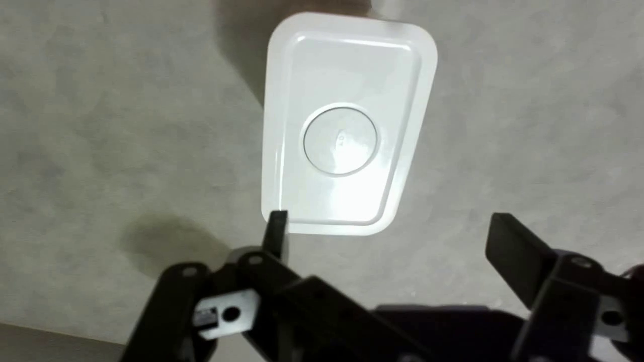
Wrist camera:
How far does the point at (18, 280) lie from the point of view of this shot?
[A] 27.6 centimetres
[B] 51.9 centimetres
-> [B]
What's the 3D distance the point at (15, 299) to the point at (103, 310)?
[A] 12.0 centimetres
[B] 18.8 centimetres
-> [A]
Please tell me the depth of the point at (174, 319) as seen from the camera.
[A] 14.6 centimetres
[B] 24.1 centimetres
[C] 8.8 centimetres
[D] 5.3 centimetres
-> [C]
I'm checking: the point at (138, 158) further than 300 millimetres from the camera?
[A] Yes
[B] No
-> [A]
